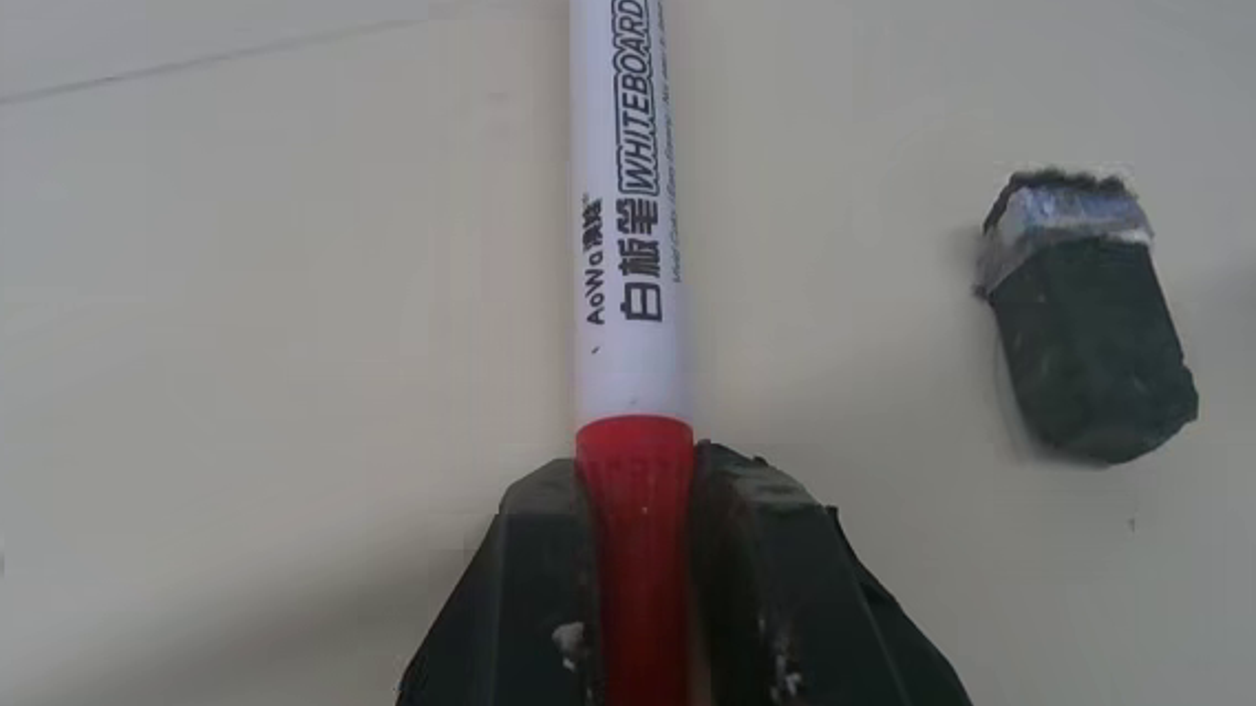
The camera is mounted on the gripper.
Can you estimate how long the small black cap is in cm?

3.9 centimetres

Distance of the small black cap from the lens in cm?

10.6 centimetres

